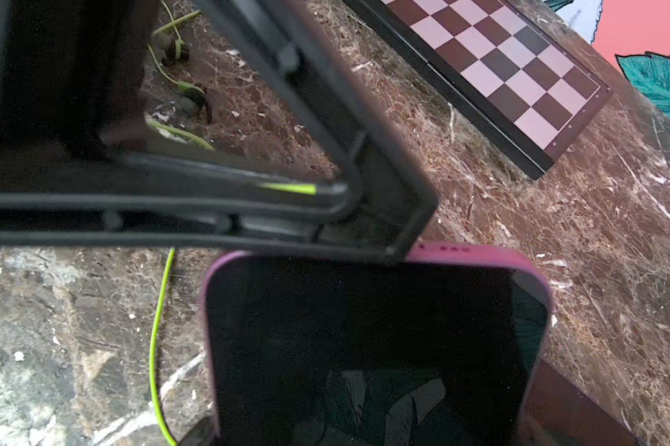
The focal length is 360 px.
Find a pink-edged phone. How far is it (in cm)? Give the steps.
Location: (372, 364)
Edges: (213, 389), (524, 390)
Span in the image = sqrt((524 - 213)**2 + (390 - 389)**2) = 311 px
Actual span ~ 6.6 cm
Distance from the camera = focal length * actual span / span in the image = 360 * 6.6 / 311 = 7.6 cm
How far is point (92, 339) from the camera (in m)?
0.198
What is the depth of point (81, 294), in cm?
20.6
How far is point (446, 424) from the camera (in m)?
0.081
